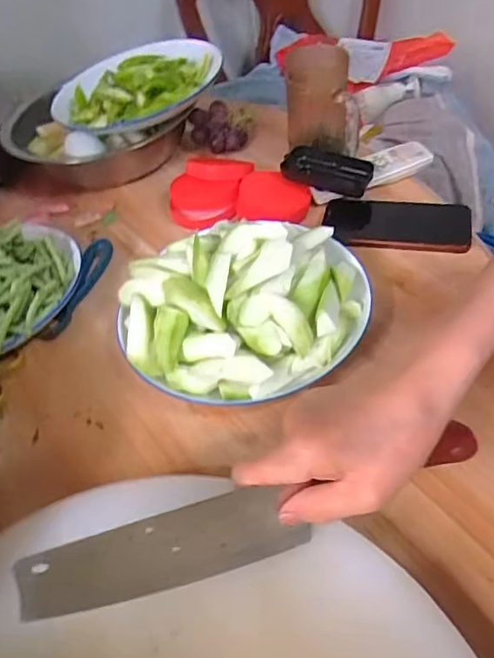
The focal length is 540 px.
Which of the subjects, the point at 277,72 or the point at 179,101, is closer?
the point at 179,101

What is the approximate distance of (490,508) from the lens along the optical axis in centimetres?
39.7

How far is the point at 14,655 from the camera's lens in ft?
1.084

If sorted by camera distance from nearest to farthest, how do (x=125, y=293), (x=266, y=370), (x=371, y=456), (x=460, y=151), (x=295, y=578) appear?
(x=371, y=456) < (x=295, y=578) < (x=266, y=370) < (x=125, y=293) < (x=460, y=151)

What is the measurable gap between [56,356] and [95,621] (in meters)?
0.285

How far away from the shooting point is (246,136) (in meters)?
0.766

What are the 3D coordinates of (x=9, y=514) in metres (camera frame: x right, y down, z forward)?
(-0.197, 0.153, 0.447)

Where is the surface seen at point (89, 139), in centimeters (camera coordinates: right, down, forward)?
(-20.0, -24.1, 69.1)

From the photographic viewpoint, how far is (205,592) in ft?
1.155

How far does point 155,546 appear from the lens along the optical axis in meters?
0.309

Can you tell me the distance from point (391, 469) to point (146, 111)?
0.574 metres

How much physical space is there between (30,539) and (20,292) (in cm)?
25.6

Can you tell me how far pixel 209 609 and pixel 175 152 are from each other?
59.5 centimetres

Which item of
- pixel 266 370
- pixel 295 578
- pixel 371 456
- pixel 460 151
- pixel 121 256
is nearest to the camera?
pixel 371 456

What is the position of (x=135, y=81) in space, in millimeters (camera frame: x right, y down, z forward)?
(-147, -328, 722)

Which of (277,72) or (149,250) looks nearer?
(149,250)

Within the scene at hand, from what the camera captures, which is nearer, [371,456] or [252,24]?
[371,456]

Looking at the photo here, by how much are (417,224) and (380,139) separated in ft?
1.253

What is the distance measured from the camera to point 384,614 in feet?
1.119

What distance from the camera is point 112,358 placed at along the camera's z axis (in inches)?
21.61

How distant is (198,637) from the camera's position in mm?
339

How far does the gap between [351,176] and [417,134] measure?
397 millimetres

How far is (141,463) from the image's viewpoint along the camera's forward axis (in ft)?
1.531
